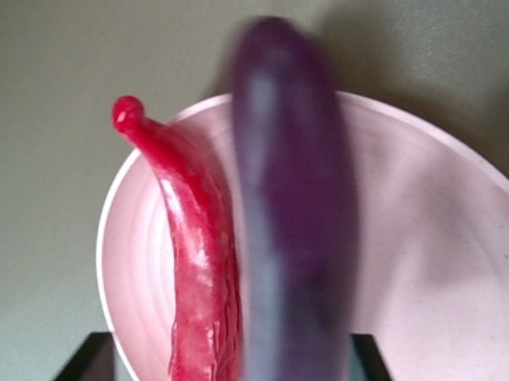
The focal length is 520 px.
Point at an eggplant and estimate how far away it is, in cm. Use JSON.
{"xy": [291, 140], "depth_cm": 15.3}
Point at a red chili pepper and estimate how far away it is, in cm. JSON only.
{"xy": [209, 316], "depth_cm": 21.6}
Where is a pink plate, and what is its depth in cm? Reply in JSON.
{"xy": [475, 307], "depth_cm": 19.2}
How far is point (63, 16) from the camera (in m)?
0.233
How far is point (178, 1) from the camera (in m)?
0.206
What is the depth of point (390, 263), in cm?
20.1
